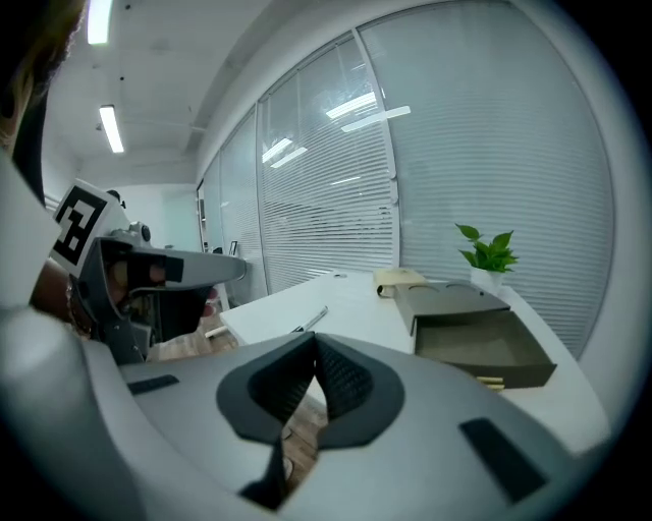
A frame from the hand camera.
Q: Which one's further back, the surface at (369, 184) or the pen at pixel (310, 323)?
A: surface at (369, 184)
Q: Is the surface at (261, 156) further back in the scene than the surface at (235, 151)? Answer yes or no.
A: no
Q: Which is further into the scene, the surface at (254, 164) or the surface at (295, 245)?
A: surface at (254, 164)
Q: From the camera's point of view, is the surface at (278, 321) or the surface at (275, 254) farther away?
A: surface at (275, 254)
